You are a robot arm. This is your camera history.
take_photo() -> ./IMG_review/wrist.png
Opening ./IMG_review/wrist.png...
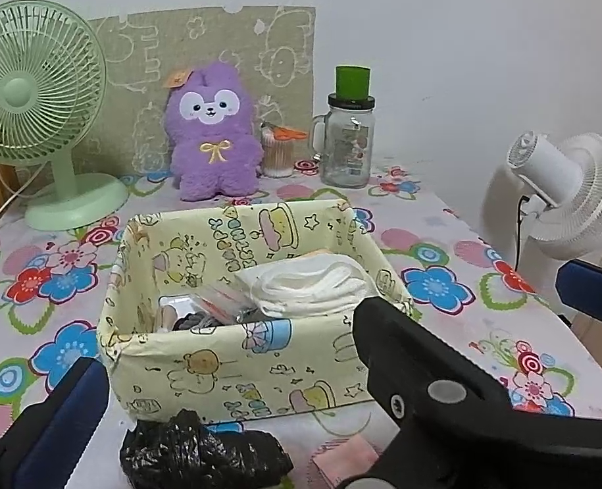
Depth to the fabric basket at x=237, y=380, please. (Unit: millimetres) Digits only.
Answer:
244
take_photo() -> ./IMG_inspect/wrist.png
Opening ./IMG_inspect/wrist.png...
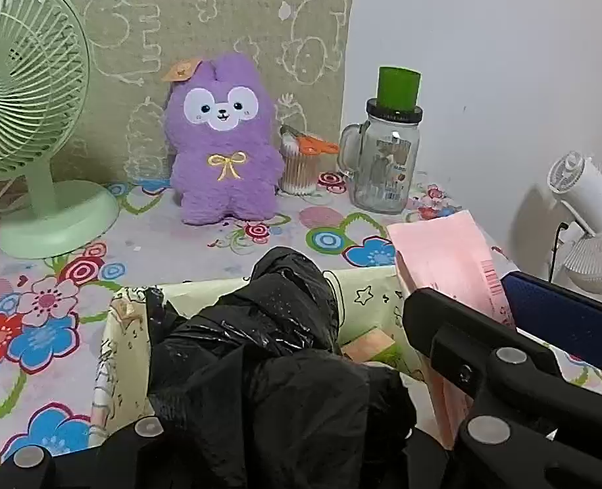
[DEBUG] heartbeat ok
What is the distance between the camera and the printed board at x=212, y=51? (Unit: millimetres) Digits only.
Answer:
499
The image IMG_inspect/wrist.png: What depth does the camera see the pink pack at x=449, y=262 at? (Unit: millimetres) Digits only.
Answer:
129
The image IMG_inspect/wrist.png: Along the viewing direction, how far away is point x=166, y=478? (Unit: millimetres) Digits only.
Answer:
67
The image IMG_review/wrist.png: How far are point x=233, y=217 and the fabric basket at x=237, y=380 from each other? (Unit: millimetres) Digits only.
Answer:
152
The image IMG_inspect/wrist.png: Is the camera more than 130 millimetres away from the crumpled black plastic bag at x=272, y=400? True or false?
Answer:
False
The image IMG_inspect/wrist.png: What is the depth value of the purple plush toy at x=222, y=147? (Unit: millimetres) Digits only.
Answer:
452
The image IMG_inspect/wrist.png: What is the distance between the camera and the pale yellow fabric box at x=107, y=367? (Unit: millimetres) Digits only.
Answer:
181
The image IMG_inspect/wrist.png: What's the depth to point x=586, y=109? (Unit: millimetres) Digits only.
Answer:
692
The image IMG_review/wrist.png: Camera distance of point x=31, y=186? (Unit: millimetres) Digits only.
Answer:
615
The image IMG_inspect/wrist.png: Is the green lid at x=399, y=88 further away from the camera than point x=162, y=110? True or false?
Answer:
False
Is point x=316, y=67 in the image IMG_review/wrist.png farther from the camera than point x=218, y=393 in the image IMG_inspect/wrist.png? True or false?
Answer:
True
